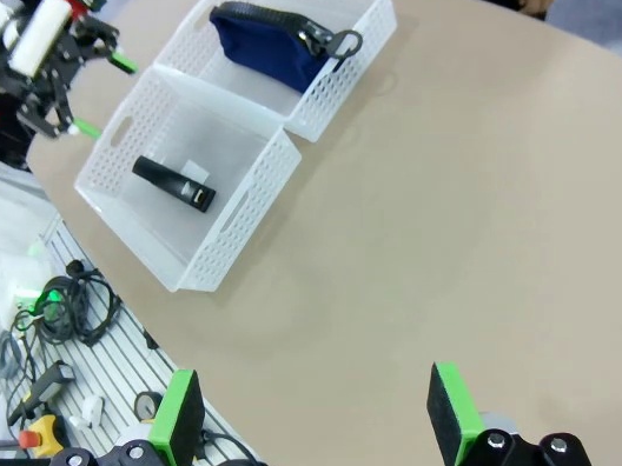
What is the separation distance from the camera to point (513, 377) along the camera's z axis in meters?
0.338

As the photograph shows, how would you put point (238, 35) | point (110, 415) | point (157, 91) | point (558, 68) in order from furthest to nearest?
point (110, 415) > point (157, 91) > point (238, 35) > point (558, 68)

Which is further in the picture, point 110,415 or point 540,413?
point 110,415

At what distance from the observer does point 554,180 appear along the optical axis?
0.371 meters

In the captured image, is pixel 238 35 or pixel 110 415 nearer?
pixel 238 35

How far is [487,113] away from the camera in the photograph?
42.0cm

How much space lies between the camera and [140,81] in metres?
0.571

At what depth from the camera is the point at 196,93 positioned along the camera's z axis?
1.804 ft

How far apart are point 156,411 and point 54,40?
560 millimetres

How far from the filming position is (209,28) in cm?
59.8

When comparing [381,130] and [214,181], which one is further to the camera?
[214,181]

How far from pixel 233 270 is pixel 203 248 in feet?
0.234

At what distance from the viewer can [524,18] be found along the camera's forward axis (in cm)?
42.9

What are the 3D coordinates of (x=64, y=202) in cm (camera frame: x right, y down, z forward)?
(-45.3, -6.0, 69.7)

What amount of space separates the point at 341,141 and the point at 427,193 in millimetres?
121

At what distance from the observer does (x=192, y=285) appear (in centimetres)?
45.3

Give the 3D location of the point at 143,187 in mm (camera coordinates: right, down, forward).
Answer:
(-249, -69, 601)

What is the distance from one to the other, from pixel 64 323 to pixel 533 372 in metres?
0.842

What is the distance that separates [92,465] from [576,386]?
376 mm

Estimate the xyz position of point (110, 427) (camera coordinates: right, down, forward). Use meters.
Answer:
(-0.377, 0.360, 0.680)

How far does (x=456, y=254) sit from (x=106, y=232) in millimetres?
510

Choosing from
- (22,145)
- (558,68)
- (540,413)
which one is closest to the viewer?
(540,413)

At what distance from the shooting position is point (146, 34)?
2.455 feet
